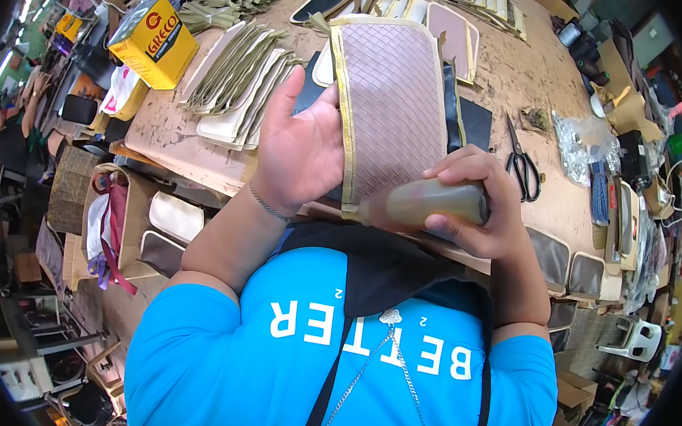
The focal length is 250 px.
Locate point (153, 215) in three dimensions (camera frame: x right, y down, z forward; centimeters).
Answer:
(-59.2, 1.6, 60.9)

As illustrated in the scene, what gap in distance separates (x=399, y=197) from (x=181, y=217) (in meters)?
0.66

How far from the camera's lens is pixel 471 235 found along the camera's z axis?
0.19 meters

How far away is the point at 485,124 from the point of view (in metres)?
0.42

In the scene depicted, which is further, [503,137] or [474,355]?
[503,137]

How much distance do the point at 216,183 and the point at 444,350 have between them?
48.5 cm

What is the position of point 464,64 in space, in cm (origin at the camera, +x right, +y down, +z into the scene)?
(28.6, -33.6, 43.1)

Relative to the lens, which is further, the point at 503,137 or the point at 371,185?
the point at 503,137

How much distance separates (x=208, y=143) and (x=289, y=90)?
0.35m

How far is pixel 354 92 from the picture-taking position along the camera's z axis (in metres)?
0.23

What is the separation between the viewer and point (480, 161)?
0.541ft

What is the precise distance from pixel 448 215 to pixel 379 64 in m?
0.17

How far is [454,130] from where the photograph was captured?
1.344ft

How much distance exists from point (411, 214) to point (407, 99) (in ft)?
0.41

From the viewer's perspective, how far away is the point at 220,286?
25.1 centimetres

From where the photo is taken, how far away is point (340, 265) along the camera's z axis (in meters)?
0.27

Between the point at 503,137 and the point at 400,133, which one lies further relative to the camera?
the point at 503,137

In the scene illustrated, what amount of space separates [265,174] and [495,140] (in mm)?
475

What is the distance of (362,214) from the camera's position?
0.821ft

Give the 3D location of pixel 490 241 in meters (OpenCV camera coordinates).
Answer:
(0.132, 0.026, 0.187)

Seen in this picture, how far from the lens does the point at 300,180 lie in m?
0.23
